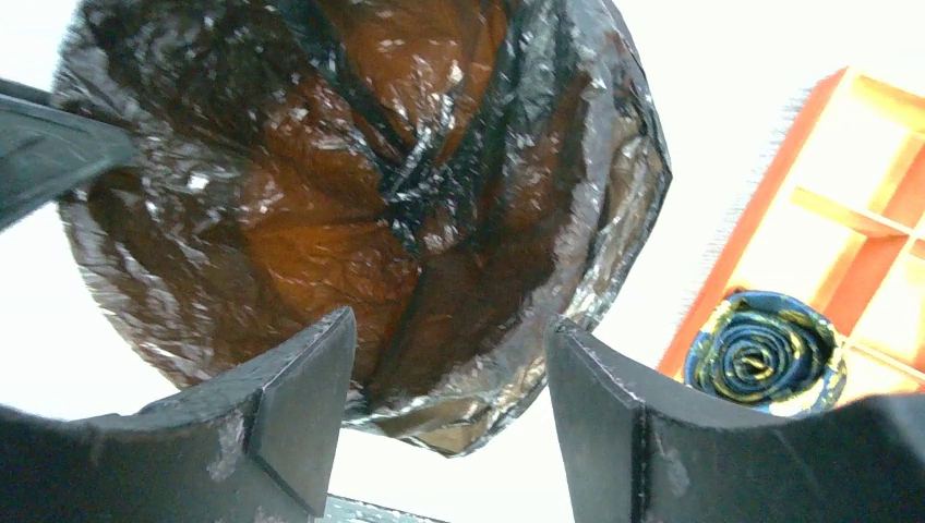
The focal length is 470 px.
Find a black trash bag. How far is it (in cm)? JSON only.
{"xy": [399, 166], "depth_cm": 36.3}
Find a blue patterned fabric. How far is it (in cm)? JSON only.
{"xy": [766, 360], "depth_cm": 33.3}
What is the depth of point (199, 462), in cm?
6.1
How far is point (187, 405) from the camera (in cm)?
7.7
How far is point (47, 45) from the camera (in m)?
0.474
